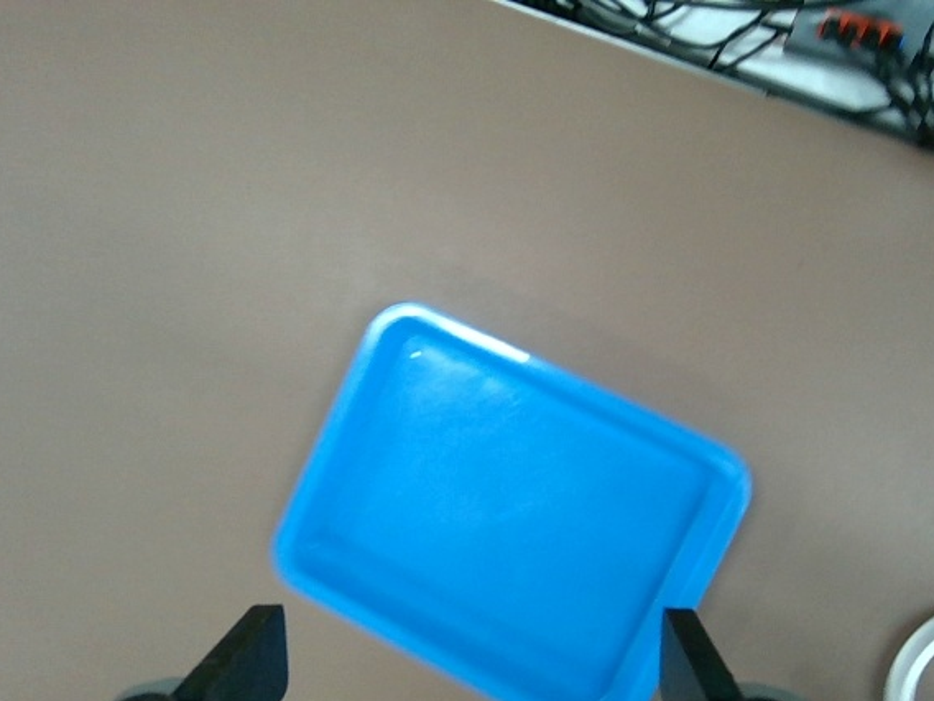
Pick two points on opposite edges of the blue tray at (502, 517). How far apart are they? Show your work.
Physical span ~ 26.3 cm
Opposite edges: (434, 665), (577, 378)
Span in the image = sqrt((577 - 434)**2 + (665 - 378)**2) = 321 px
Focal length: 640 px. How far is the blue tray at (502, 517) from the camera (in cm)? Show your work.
Distance = focal length * physical span / span in the image = 640 * 26.3 / 321 = 52.4 cm
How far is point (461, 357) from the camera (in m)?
0.545
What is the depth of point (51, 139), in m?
0.595
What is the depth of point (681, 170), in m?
0.524
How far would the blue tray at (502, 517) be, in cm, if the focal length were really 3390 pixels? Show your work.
Distance = focal length * physical span / span in the image = 3390 * 26.3 / 321 = 277.7 cm
